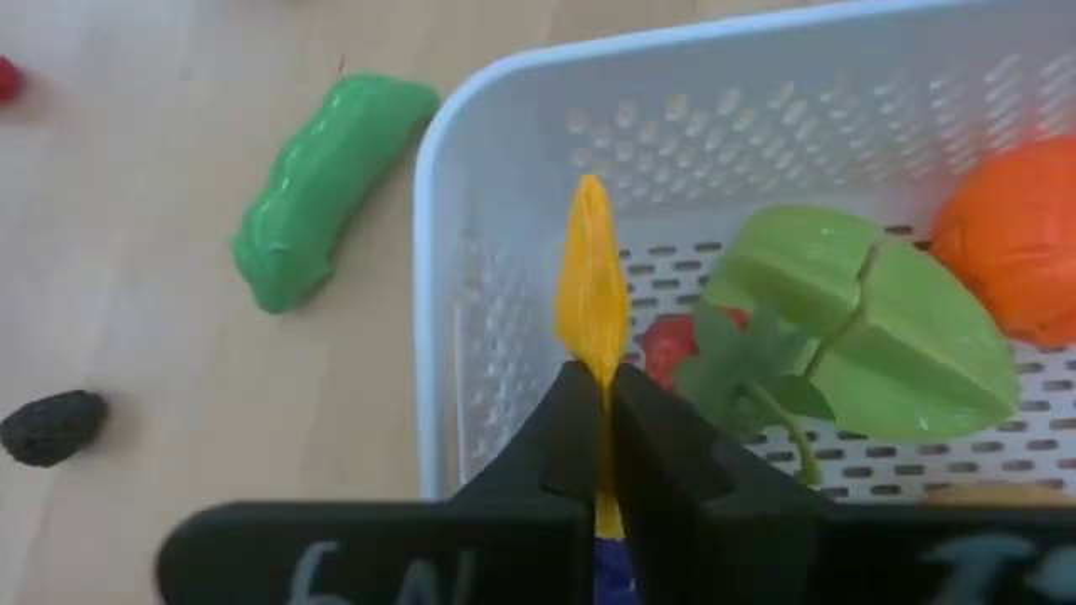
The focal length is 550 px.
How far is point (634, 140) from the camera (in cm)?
12.8
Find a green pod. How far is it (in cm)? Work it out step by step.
Pixel: (330, 165)
Edges: (254, 295), (391, 78)
Size in pixels = sqrt((391 - 254)**2 + (295 - 78)**2) = 257 px
Real size ~ 8.4 cm
Depth = focal length * real size / size in pixels = 550 * 8.4 / 257 = 18.0 cm
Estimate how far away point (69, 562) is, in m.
0.197
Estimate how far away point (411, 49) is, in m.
0.197
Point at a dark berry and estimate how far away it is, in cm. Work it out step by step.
Pixel: (54, 426)
Edges: (42, 400), (70, 456)
Size in pixels = sqrt((70 - 42)**2 + (456 - 400)**2) = 63 px
Real size ~ 2.1 cm
Depth = focal length * real size / size in pixels = 550 * 2.1 / 63 = 18.3 cm
